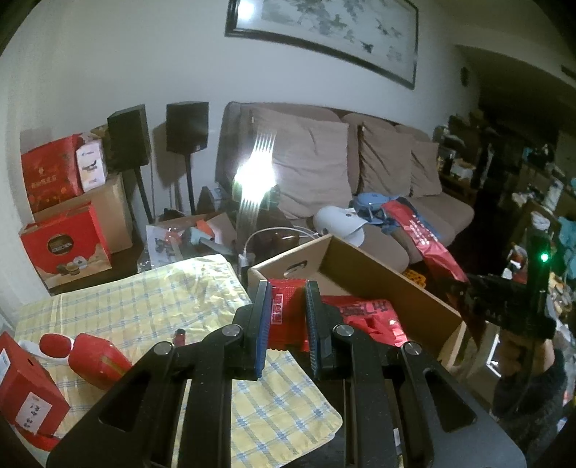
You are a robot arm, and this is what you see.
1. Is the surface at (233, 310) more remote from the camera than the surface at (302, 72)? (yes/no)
No
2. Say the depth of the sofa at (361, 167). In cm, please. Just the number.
127.1
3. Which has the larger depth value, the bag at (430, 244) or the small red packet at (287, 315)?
bag
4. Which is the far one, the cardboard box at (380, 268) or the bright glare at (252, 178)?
bright glare
